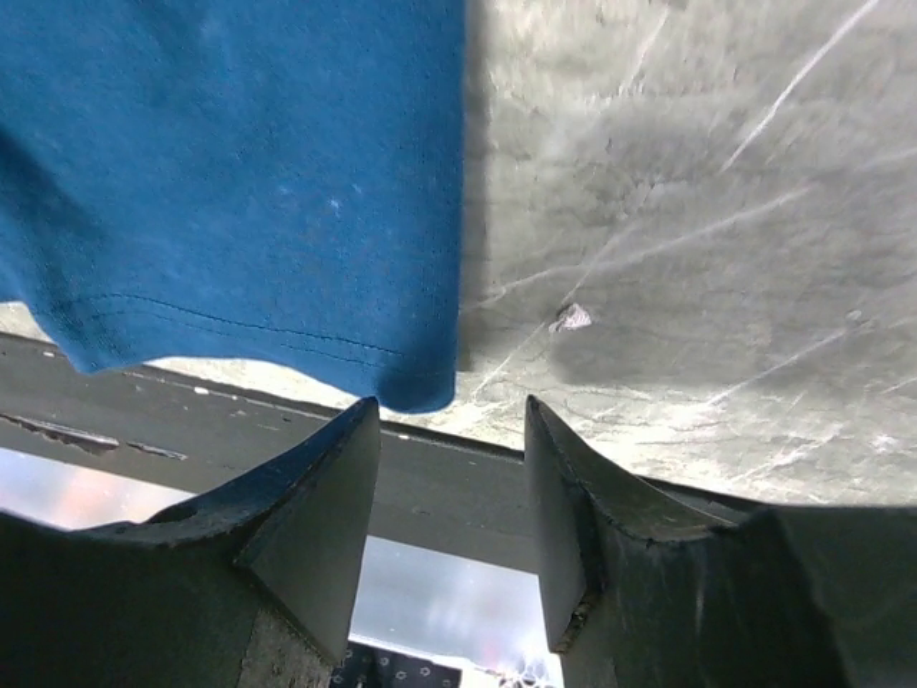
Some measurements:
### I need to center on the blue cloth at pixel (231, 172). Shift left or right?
left

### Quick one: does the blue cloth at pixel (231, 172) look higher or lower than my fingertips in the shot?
higher

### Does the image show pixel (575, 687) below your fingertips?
yes

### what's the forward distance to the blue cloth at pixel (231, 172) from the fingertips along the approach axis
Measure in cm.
1.4 centimetres

